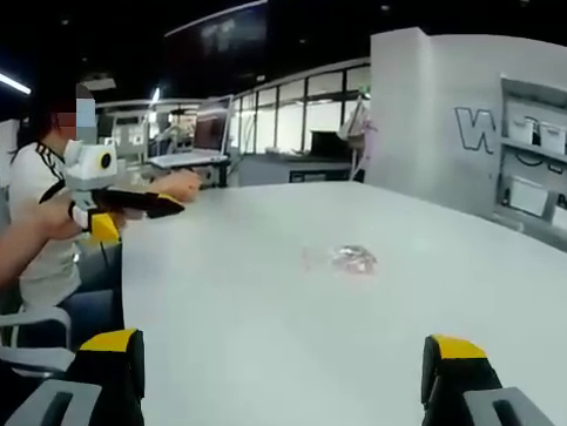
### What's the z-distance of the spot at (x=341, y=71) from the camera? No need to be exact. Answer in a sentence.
The distance between the lens and the spot at (x=341, y=71) is 12 feet.

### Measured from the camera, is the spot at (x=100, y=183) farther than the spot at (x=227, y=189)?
nope

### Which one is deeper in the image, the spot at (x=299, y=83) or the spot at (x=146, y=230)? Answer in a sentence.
Between the spot at (x=146, y=230) and the spot at (x=299, y=83), the one lying at greater depth is the spot at (x=299, y=83).

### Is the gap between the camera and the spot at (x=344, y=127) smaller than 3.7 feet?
nope

